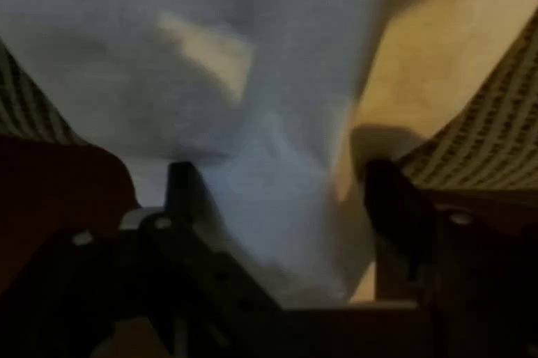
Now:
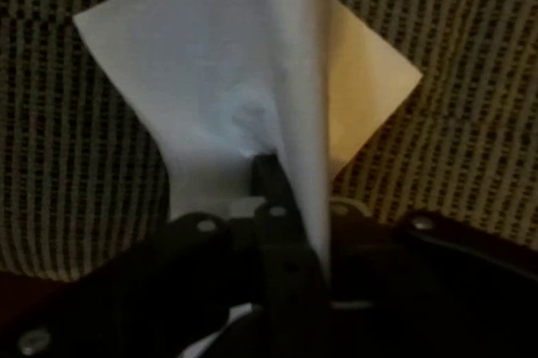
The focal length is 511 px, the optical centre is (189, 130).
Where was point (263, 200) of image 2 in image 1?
on the gripper
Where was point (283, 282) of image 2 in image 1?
on the gripper
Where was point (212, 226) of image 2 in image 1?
on the gripper
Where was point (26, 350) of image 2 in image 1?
on the gripper
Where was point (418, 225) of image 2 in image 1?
on the gripper
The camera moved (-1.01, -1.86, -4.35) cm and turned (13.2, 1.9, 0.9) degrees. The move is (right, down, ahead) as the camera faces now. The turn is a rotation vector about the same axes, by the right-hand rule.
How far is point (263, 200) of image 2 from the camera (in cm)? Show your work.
Match in image 1: it moves with the camera, so can't triangulate
Depth by eye ≈ 13.6 cm
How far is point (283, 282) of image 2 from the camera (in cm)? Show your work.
Match in image 1: it moves with the camera, so can't triangulate
Depth by eye ≈ 9.3 cm
